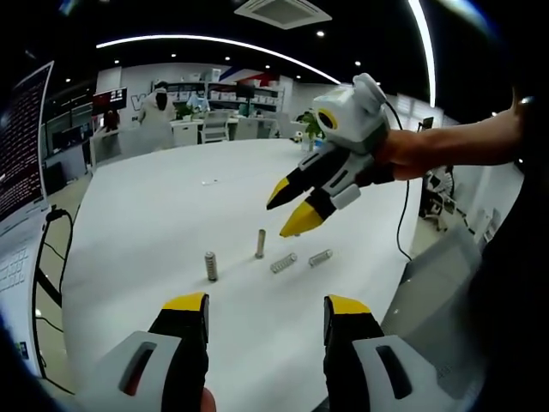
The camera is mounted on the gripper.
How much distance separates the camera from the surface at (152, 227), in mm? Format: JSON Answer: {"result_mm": 345}
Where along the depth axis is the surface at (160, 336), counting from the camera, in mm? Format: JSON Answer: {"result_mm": 49}
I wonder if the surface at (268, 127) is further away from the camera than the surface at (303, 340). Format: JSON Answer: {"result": true}
